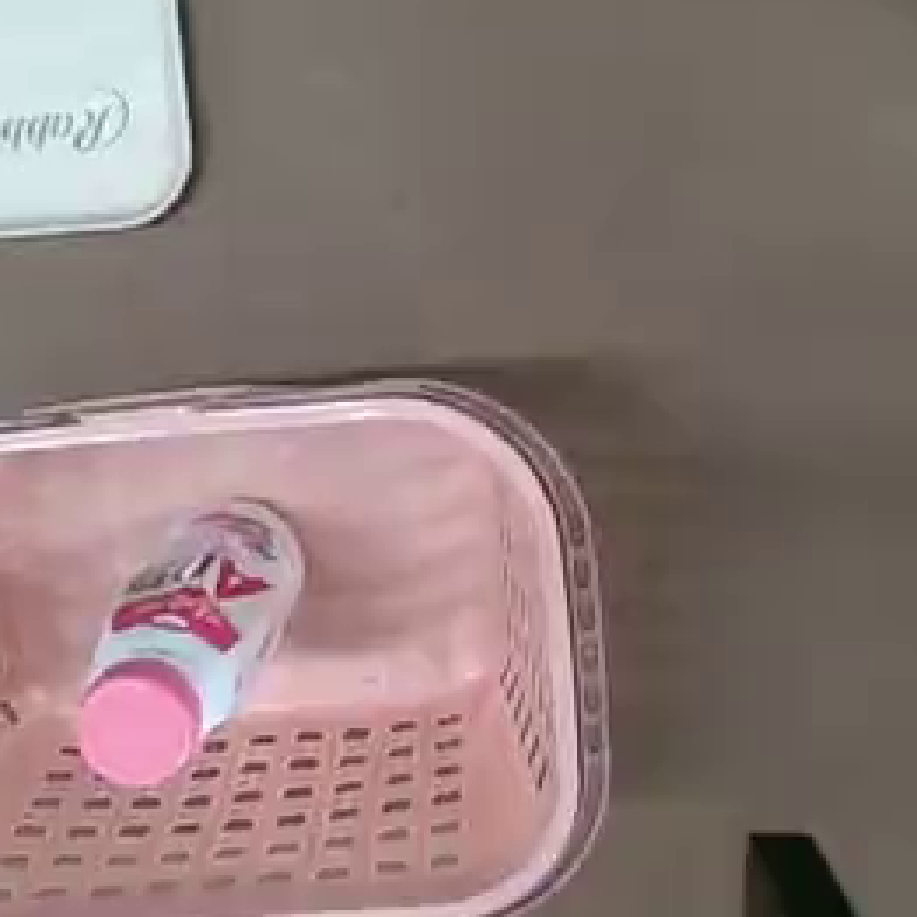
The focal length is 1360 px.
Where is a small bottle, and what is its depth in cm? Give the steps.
Pixel: (197, 617)
Edge pixels: (120, 602), (245, 679)
Span in pixels = sqrt((245 - 120)^2 + (679 - 602)^2) = 147 px
True span ≈ 5.3 cm
Distance = focal length * true span / span in pixels = 1360 * 5.3 / 147 = 49.0 cm
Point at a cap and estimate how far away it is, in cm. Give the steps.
Pixel: (145, 708)
Edge pixels: (140, 659), (140, 785)
Span in pixels = 785 - 659 = 126 px
True span ≈ 4.1 cm
Distance = focal length * true span / span in pixels = 1360 * 4.1 / 126 = 44.3 cm
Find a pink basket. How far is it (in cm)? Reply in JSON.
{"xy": [407, 768], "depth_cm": 58.8}
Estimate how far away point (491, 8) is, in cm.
60.1
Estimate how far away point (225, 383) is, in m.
0.63
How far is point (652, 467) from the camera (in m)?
0.63
